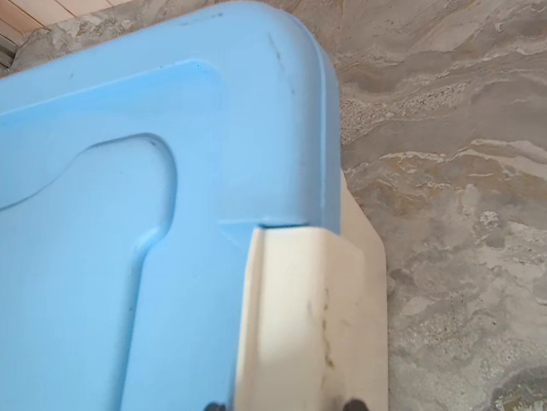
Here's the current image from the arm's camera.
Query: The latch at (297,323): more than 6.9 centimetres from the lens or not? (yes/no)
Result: yes
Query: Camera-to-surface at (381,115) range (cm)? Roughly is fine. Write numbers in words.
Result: thirty centimetres
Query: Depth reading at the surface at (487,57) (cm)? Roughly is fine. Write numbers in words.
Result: twenty-seven centimetres
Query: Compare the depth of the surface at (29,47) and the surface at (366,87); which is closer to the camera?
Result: the surface at (366,87)
